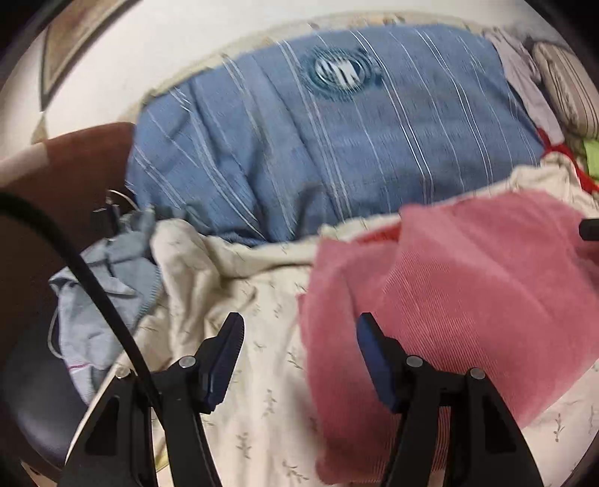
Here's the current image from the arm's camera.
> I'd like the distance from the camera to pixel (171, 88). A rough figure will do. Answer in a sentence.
The depth is 39 cm.
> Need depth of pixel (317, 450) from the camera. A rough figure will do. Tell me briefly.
Estimated at 13 cm.
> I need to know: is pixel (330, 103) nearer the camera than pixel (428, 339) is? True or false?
false
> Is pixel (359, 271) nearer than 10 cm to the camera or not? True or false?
false
